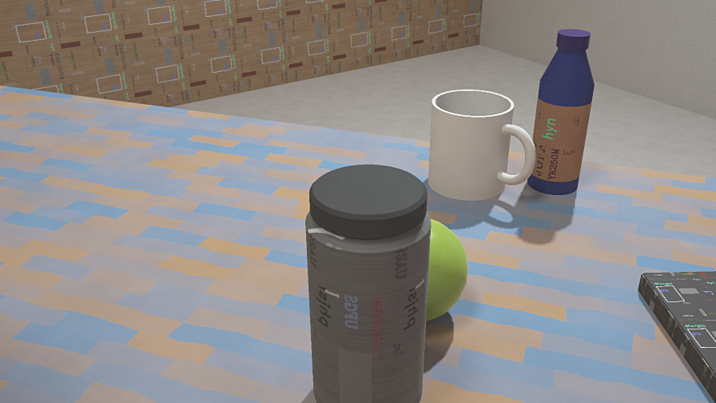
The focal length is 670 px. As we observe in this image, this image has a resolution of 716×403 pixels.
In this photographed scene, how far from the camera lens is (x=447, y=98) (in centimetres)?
70.2

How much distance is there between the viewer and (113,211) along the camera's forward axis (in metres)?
0.661

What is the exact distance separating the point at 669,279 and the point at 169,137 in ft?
1.904

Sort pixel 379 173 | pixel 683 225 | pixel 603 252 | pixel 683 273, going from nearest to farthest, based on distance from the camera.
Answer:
pixel 379 173, pixel 683 273, pixel 603 252, pixel 683 225

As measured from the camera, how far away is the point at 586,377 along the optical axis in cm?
45.2

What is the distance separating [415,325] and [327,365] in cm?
5.8

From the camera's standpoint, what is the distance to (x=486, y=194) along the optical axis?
2.222 feet

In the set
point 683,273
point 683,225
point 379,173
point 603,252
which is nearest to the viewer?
point 379,173

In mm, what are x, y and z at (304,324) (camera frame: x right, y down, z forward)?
(-40, 92, 504)

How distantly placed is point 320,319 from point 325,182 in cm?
7.8

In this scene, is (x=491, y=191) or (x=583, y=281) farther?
(x=491, y=191)

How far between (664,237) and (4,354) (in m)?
0.553

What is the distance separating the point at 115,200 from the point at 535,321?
429 millimetres

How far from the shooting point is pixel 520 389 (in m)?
0.443

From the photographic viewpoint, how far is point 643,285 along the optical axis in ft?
1.738

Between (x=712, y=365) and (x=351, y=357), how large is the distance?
24.3cm

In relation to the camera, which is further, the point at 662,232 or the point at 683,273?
the point at 662,232

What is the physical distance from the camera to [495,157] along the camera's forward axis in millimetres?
662

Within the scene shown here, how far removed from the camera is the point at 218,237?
0.617 meters

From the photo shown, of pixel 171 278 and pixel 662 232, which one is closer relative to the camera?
pixel 171 278

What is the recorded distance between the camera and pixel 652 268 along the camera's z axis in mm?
568

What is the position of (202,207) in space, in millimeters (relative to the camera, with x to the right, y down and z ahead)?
(-155, 6, 668)

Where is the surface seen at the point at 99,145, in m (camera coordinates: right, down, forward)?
(-0.311, -0.067, 0.806)
